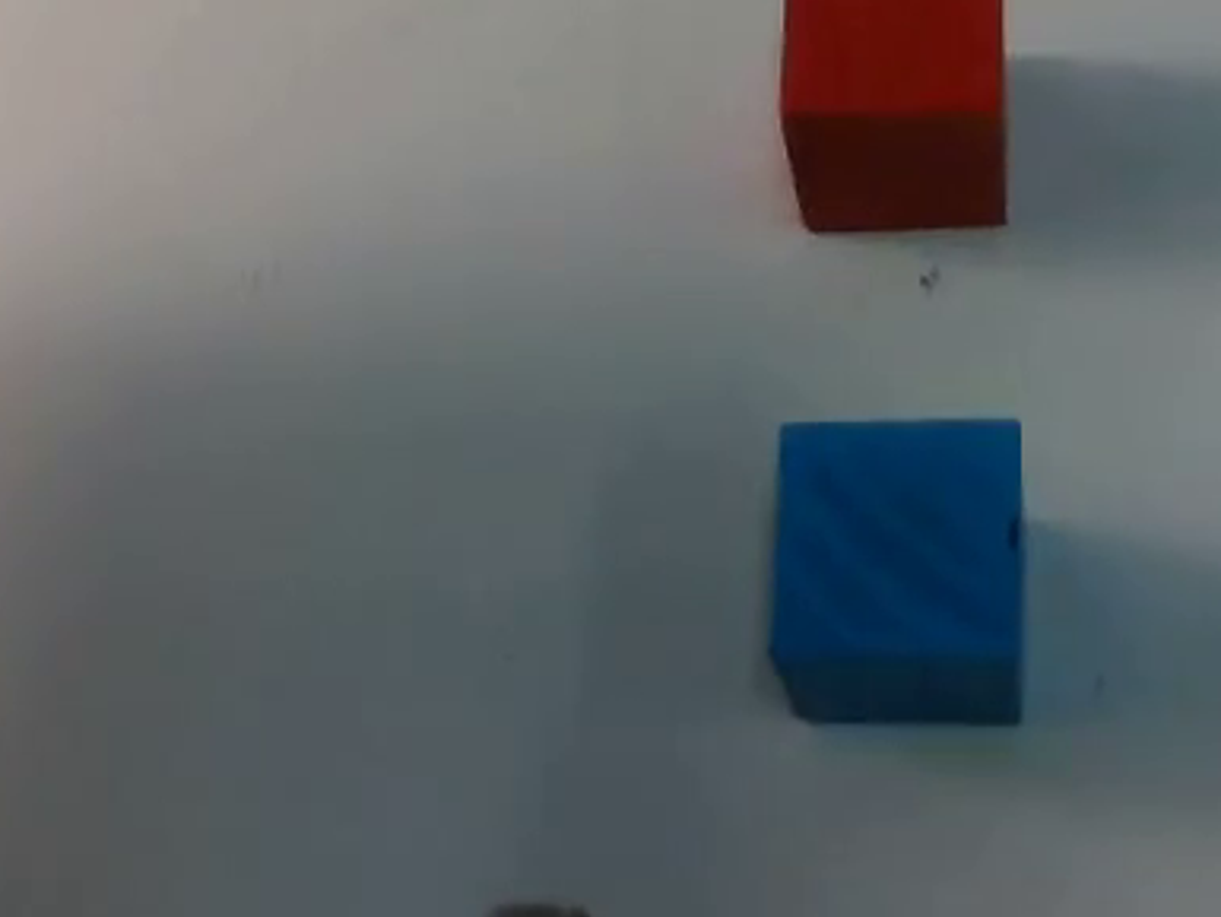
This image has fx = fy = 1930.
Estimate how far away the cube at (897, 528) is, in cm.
41.4
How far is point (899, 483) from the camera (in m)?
0.383
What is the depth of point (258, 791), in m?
0.437
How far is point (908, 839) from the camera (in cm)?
40.6
